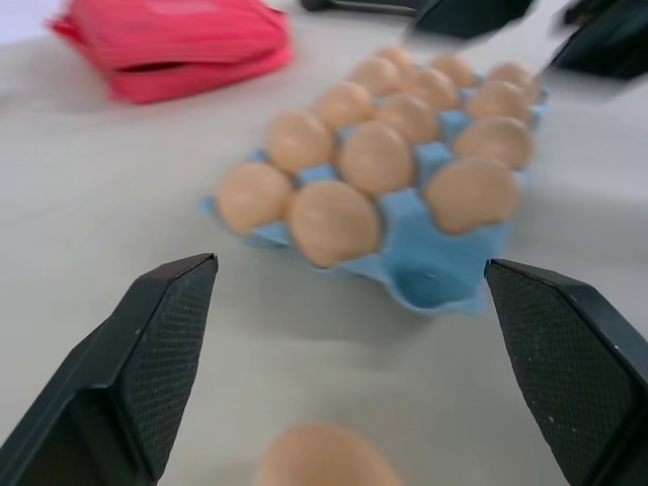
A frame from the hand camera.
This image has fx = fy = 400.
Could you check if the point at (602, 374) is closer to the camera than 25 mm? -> Nope
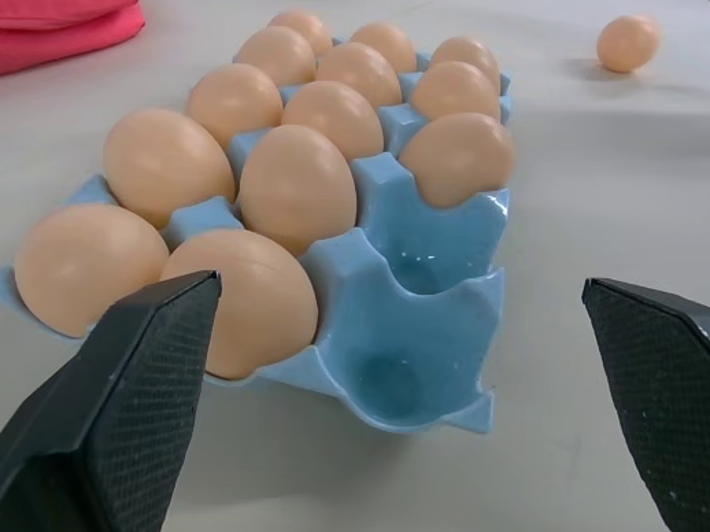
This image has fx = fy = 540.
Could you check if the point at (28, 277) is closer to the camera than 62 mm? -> Nope
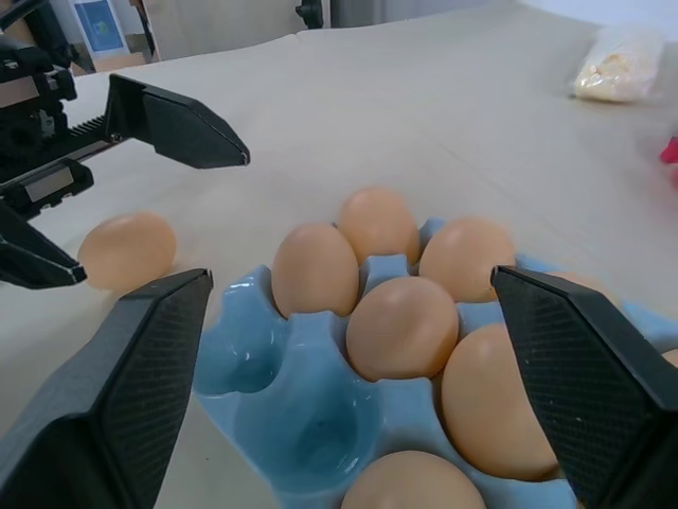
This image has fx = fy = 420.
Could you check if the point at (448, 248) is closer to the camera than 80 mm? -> Nope
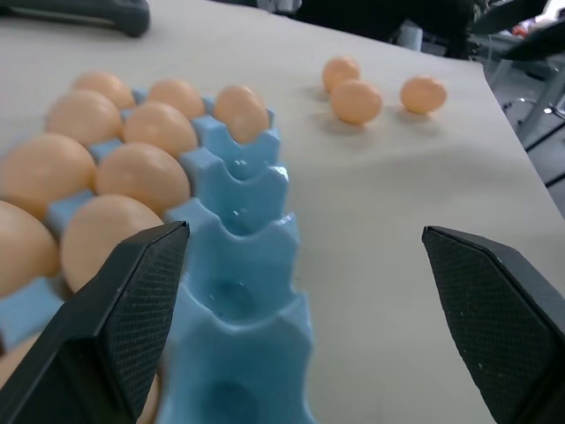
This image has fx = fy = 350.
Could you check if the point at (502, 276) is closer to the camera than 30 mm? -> Nope
